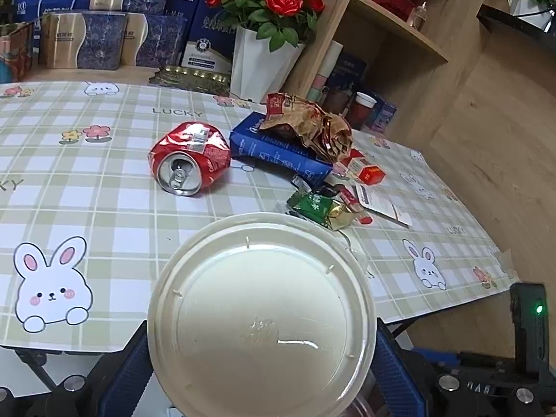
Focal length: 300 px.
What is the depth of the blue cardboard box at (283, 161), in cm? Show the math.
Physical size ~ 14.4 cm
Endpoints: (236, 126), (316, 186)
Size in the image = sqrt((316 - 236)**2 + (186 - 126)**2) = 100 px
Distance from the camera = focal length * physical size / size in the image = 300 * 14.4 / 100 = 43.2 cm
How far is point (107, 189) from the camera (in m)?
0.301
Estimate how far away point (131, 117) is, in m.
0.428
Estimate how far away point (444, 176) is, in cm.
85.3
